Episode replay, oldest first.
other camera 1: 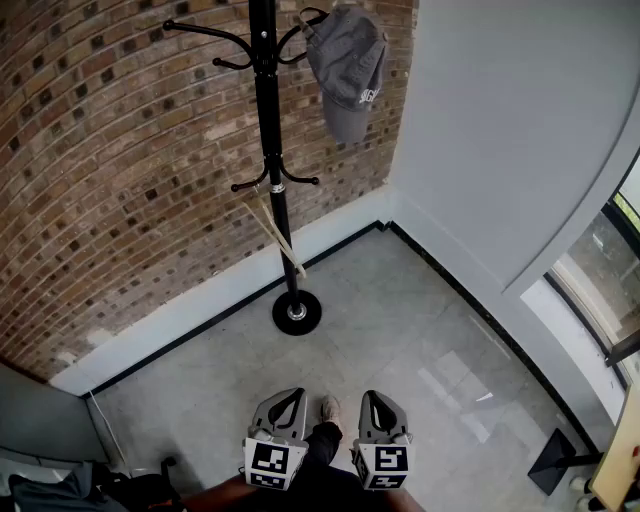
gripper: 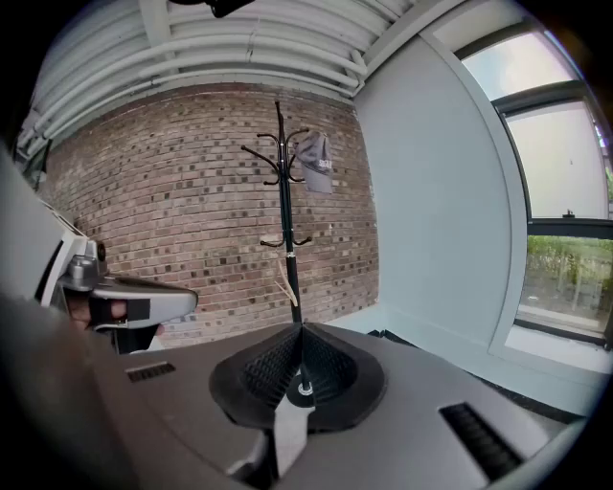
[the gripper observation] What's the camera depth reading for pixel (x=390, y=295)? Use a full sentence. Looking through the camera, pixel (x=390, y=295) is about 126.4 cm away.
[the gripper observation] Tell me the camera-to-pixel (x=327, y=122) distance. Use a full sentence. From the lens, pixel (x=327, y=122) is about 110.3 cm away.
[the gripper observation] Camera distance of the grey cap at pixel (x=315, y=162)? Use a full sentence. From where the picture was taken, the grey cap at pixel (x=315, y=162) is about 49.7 cm away.
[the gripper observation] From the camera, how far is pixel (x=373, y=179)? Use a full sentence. Pixel (x=373, y=179) has a depth from the camera of 129.4 cm.
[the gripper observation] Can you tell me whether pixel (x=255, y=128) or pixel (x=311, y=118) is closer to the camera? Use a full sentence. Comparing pixel (x=255, y=128) with pixel (x=311, y=118), the nearer to the camera is pixel (x=255, y=128).
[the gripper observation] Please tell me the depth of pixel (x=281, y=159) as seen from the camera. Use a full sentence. From the lens, pixel (x=281, y=159) is about 66.2 cm away.
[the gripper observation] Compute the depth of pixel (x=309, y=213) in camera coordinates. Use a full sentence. From the lens, pixel (x=309, y=213) is about 108.2 cm away.
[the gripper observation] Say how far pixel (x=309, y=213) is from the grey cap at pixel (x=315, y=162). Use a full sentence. The Euclidean distance from pixel (x=309, y=213) to the grey cap at pixel (x=315, y=162) measures 58.8 cm.
